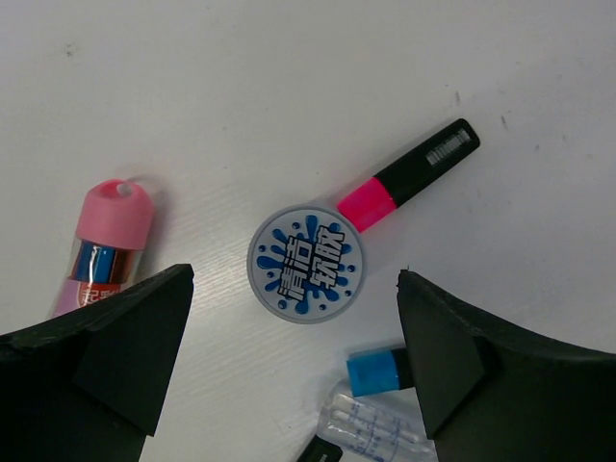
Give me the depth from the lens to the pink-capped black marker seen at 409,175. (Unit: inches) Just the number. 9.8
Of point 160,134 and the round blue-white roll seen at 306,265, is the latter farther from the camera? No
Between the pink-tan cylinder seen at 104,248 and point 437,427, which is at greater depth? pink-tan cylinder seen at 104,248
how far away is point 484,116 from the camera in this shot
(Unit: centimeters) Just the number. 26.2
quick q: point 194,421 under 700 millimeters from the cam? Yes
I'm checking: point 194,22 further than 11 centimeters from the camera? Yes
